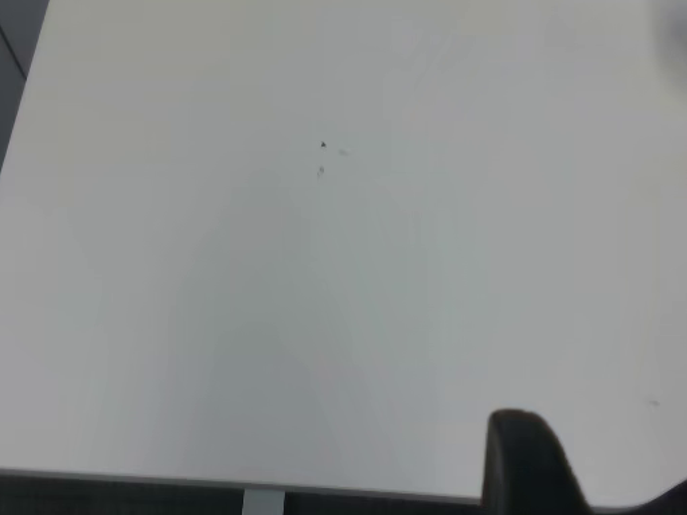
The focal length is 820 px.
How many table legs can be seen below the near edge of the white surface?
One
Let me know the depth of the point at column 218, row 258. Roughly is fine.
around 52 cm
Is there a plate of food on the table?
No
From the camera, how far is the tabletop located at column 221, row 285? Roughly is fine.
around 51 cm
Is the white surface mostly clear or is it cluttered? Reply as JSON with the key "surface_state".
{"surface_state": "mostly clear"}
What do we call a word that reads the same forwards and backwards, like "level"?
A word that reads the same in both directions is called a palindrome.
